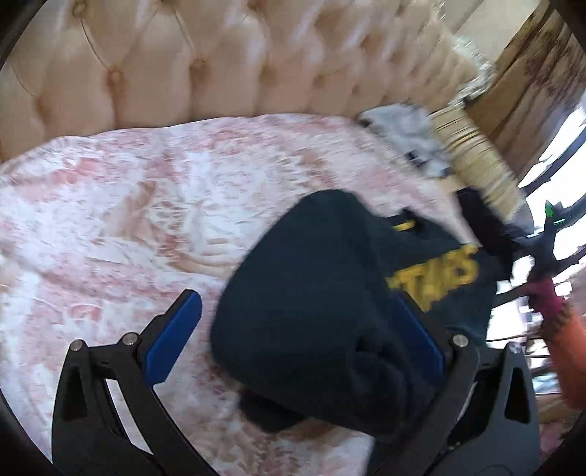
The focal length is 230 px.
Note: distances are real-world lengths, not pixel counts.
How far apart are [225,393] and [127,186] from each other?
0.710 feet

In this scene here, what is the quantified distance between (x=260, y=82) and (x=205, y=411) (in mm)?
460

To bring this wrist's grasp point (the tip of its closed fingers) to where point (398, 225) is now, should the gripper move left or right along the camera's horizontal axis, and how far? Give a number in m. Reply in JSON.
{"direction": "right", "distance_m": 0.150}

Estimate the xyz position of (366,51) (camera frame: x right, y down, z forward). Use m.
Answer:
(0.166, -0.428, 0.390)

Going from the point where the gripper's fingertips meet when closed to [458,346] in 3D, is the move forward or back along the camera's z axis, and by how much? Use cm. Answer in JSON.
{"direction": "back", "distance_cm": 6.9}

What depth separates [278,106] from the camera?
0.42 metres

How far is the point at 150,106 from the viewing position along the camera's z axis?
0.25 meters

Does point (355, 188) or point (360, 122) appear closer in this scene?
point (355, 188)

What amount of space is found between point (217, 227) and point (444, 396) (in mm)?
222

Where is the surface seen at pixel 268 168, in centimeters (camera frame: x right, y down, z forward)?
(-3.8, -8.5, 29.6)

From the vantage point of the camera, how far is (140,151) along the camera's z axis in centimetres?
21.7

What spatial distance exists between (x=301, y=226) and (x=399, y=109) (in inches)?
26.18

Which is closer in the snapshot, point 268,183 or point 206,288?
point 206,288

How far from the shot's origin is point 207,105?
12.52 inches

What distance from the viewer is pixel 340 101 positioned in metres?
0.51

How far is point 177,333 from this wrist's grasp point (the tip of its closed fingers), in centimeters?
7.3

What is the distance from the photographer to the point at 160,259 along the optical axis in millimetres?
165

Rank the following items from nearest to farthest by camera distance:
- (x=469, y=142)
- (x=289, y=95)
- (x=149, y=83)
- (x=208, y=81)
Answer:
(x=149, y=83)
(x=208, y=81)
(x=289, y=95)
(x=469, y=142)

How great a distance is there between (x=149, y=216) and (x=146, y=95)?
205mm

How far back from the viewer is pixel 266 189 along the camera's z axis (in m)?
0.27

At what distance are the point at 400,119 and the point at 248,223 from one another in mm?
660

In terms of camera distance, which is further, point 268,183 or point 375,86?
point 375,86

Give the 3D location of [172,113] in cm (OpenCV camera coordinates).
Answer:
(-20.1, -18.9, 28.6)

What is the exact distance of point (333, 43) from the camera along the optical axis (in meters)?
0.34

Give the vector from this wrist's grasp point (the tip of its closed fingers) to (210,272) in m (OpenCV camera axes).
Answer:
(-0.074, 0.001, 0.049)

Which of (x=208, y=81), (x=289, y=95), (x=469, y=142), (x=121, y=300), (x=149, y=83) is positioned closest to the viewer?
(x=121, y=300)

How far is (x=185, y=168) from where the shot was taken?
24.8 centimetres
